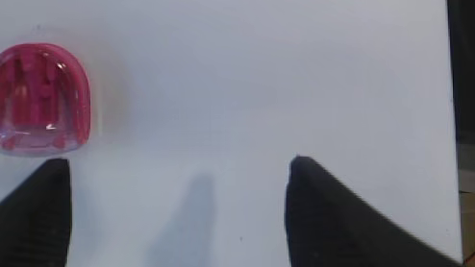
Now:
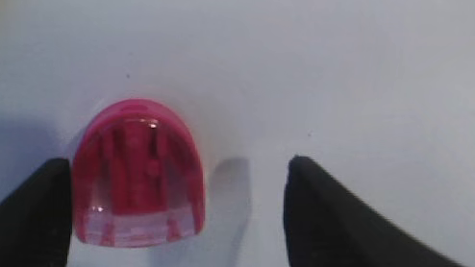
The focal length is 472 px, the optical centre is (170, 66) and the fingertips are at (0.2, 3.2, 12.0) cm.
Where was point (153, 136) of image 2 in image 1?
[45, 65]
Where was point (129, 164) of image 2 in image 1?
[27, 87]
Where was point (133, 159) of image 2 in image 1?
[30, 83]
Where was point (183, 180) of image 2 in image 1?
[71, 103]
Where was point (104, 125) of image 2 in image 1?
[8, 54]
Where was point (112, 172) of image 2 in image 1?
[14, 92]
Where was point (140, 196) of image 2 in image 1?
[35, 113]
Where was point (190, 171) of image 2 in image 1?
[78, 97]
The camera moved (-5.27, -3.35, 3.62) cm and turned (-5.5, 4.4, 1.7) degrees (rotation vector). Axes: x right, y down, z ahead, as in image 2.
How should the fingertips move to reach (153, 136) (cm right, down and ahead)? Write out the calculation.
Same point in image 1: (45, 65)
Lens distortion: small
Without the rotation = (45, 65) rotated by (5.5, -4.4, -1.7) degrees = (4, 23)
Shift in x = 4 − 153 = -149 px
Pixels from centre = 4 − 170 = -166 px
Depth = (focal length × move right − pixels from centre × move ahead) ÷ shift = (472 × (-5.27) − (-166) × 3.62) ÷ (-149) = (-2487.44 − (-600.92)) ÷ (-149) = -1886.52 ÷ (-149) = 12.7 cm
Right of the camera = (x − centre x) × depth ÷ focal length = (153 − 170) × 12.7 ÷ 472 = -0.5 cm
Down from the camera = (y − centre y) × depth ÷ focal length = (136 − 66) × 12.7 ÷ 472 = 1.9 cm
From the fingertips = (right, down, depth) − fingertips = (-0.5, 1.9, 12.7) − (0.2, 3.2, 12.0) = (-0.7, -1.3, 0.7) cm
If I closed now, would that point be between the fingertips? maybe
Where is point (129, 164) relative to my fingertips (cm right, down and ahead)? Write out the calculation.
Same point in image 1: (27, 87)
Lens distortion: small
Without the rotation = (27, 87) rotated by (5.5, -4.4, -1.7) degrees = (-14, 46)
Shift in x = -14 − 129 = -143 px
Pixels from centre = -14 − 170 = -184 px
Depth = (focal length × move right − pixels from centre × move ahead) ÷ shift = (472 × (-5.27) − (-184) × 3.62) ÷ (-143) = (-2487.44 − (-666.08)) ÷ (-143) = -1821.36 ÷ (-143) = 12.7 cm
Right of the camera = (x − centre x) × depth ÷ focal length = (129 − 170) × 12.7 ÷ 472 = -1.1 cm
Down from the camera = (y − centre y) × depth ÷ focal length = (164 − 66) × 12.7 ÷ 472 = 2.6 cm
From the fingertips = (right, down, depth) − fingertips = (-1.1, 2.6, 12.7) − (0.2, 3.2, 12.0) = (-1.3, -0.6, 0.7) cm
If I closed now, would that point be between the fingertips? maybe
